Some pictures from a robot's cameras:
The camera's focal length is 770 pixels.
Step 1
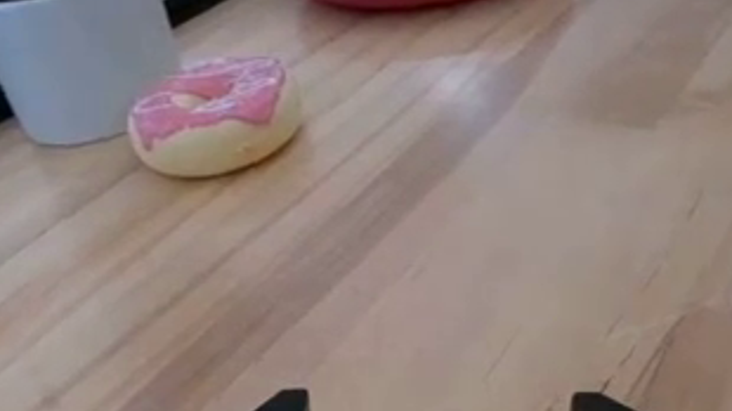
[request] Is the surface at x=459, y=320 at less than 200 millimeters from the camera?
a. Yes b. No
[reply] b
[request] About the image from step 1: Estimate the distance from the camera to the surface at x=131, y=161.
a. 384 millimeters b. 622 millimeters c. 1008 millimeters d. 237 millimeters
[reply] a
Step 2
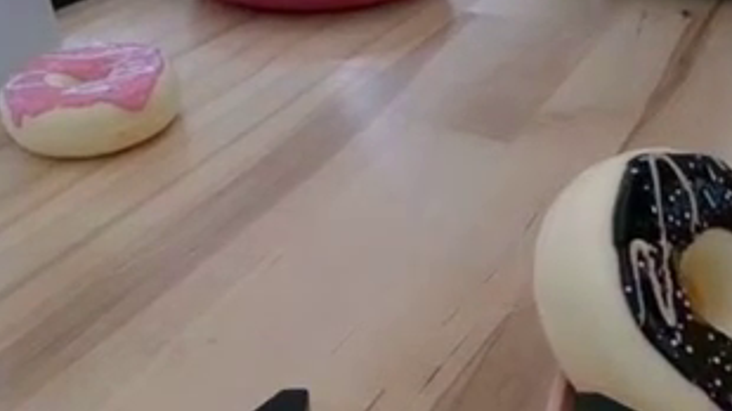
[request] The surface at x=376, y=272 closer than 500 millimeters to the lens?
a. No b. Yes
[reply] b
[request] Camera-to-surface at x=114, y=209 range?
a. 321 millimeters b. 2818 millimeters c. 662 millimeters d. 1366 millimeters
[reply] a
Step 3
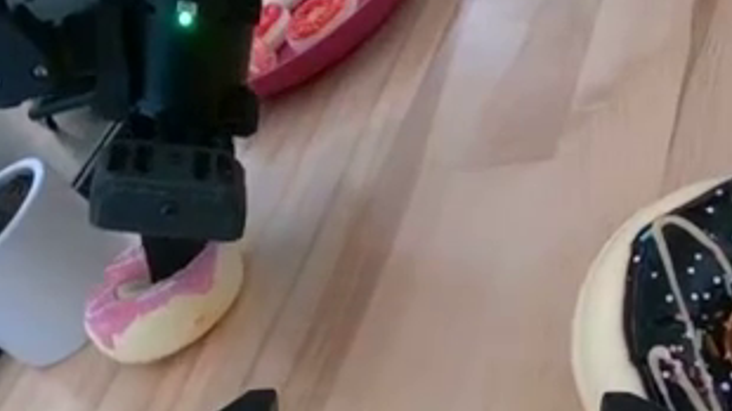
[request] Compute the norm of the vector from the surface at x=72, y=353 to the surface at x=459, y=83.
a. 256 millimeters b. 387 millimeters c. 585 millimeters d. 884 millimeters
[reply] a
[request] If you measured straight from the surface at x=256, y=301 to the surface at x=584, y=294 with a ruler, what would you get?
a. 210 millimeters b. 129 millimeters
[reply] a
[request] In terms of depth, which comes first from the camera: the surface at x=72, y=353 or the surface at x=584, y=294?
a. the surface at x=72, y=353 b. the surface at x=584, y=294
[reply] b
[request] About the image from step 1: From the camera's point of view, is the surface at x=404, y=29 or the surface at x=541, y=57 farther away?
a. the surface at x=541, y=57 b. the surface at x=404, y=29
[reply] b
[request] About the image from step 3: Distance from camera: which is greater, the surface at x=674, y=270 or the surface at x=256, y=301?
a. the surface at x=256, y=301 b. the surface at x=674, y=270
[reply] a
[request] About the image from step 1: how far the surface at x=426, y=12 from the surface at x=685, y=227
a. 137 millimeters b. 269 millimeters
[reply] b
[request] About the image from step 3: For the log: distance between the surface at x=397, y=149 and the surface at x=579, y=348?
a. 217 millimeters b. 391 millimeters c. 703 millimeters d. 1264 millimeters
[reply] a
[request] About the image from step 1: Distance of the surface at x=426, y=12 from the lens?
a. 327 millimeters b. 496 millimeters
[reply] b
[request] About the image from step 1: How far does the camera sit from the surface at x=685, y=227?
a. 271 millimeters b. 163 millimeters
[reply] a
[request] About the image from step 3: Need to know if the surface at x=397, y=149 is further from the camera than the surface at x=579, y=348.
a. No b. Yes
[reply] b
